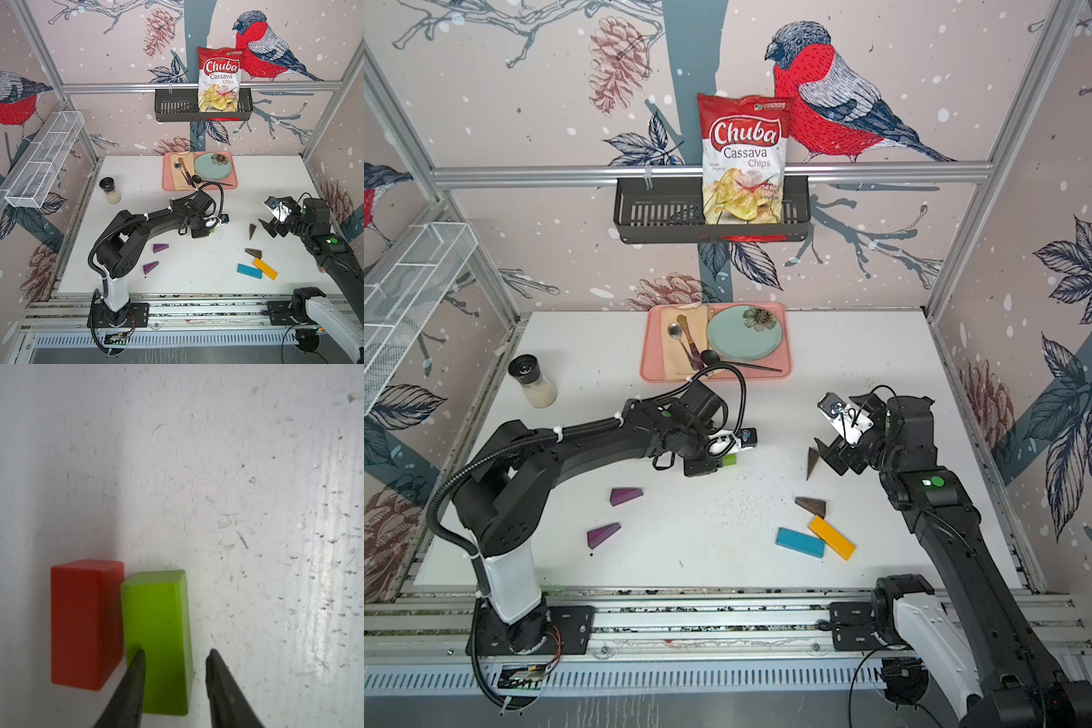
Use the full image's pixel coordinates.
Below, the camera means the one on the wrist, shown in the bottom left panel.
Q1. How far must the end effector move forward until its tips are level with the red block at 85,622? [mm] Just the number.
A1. 14

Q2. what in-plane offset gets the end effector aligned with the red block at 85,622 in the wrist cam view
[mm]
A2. left by 46 and up by 6

